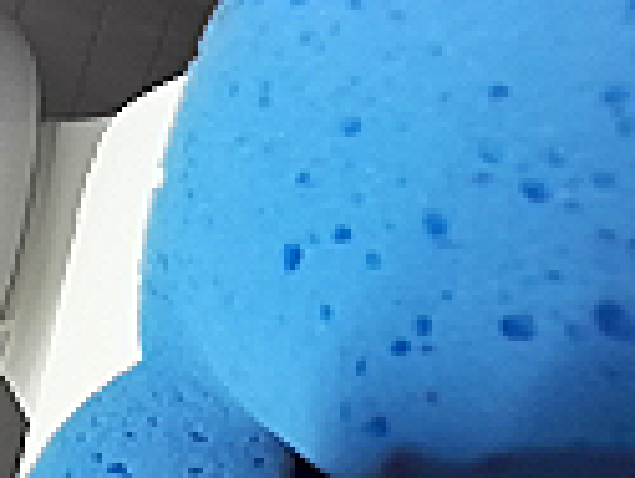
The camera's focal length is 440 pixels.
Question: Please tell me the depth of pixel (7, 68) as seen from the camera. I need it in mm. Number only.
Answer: 294

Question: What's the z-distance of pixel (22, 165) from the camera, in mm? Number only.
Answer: 299

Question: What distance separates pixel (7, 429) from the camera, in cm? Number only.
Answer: 60.7

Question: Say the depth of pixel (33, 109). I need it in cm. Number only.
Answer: 30.5

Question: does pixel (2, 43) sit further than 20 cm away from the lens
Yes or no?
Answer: yes

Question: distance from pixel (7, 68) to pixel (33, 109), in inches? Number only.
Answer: 1.2

